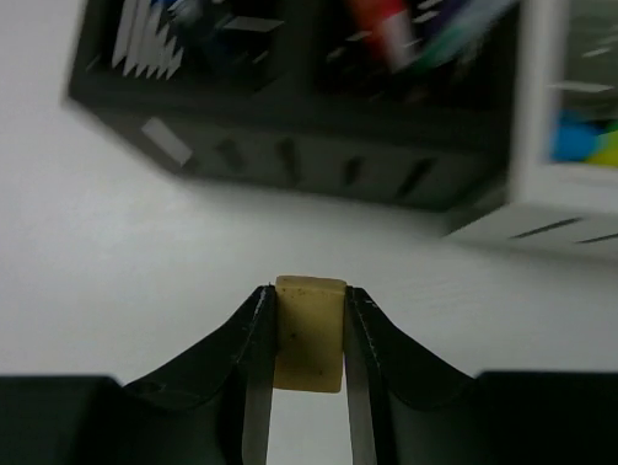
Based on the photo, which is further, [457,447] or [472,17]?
[472,17]

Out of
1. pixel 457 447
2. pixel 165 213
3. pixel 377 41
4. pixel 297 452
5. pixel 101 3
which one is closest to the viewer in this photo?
pixel 457 447

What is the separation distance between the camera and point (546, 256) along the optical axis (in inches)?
11.83

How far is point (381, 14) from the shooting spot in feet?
0.717

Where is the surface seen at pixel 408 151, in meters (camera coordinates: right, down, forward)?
(0.043, -0.035, 0.208)

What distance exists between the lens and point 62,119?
0.326 meters

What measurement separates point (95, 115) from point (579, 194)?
0.200 metres

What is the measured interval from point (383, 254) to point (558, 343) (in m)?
0.119

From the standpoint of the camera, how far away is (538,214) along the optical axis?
0.208 metres

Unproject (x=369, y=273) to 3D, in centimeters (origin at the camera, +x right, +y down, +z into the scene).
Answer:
(3.8, 2.6, 30.5)

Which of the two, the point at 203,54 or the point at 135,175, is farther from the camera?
the point at 135,175

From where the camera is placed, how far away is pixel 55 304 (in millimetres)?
310

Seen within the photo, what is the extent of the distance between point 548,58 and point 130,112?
0.170 m

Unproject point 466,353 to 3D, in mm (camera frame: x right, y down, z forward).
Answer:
(96, 74, 296)

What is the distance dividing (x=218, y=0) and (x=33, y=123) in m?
0.180

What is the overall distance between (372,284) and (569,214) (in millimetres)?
131

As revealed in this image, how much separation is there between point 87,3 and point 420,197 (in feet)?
0.630

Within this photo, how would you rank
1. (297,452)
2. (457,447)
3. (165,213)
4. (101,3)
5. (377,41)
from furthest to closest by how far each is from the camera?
1. (165,213)
2. (297,452)
3. (377,41)
4. (101,3)
5. (457,447)

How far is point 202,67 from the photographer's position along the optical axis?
25.1 cm

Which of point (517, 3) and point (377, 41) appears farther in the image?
point (377, 41)

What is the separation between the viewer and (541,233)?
251 mm

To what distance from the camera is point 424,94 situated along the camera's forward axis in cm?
23.8

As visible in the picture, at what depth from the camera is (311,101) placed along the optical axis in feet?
0.617
